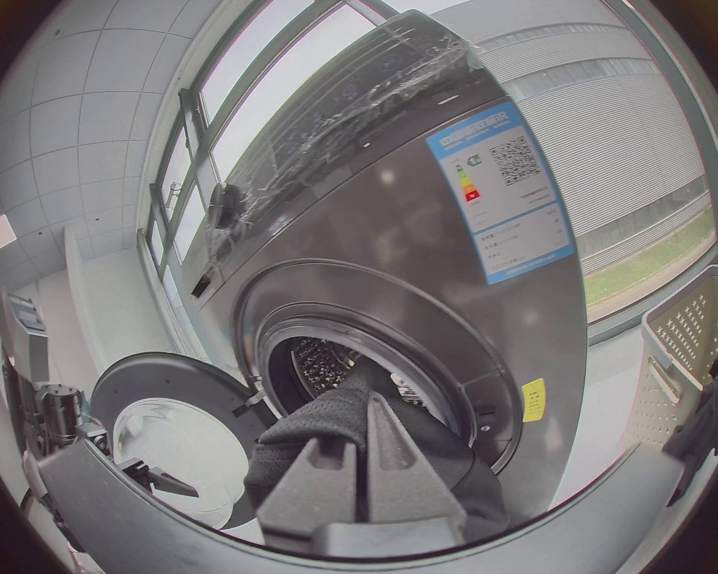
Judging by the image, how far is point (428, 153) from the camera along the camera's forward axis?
116mm

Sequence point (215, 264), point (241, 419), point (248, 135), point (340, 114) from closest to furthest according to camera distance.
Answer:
point (340, 114)
point (215, 264)
point (241, 419)
point (248, 135)

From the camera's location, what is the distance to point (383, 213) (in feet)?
0.472

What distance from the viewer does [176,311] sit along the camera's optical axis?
254.9cm

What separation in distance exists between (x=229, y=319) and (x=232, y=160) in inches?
55.87

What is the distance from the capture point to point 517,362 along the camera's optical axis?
0.429ft

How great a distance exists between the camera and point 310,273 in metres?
0.198

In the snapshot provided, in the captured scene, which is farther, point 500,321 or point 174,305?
point 174,305

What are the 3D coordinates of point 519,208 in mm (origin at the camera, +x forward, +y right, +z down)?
(103, 103, -50)

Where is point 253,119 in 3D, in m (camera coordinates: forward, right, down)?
(0.942, -0.661, -1.058)

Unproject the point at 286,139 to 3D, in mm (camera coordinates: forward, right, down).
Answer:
(154, -66, -136)

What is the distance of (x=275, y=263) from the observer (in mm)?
209

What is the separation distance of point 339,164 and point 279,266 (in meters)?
0.123

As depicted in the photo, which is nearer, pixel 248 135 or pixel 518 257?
pixel 518 257

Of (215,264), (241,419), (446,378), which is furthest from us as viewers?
(241,419)

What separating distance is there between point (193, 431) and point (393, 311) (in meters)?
0.403

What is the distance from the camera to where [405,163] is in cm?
12.5

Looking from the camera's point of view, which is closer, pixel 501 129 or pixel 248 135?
pixel 501 129

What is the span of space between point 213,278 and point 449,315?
338 millimetres

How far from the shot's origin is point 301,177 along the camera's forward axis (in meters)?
0.156

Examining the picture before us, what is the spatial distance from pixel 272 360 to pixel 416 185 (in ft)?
1.037

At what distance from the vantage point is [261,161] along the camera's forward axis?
17.5cm

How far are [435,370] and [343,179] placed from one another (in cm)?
18.6
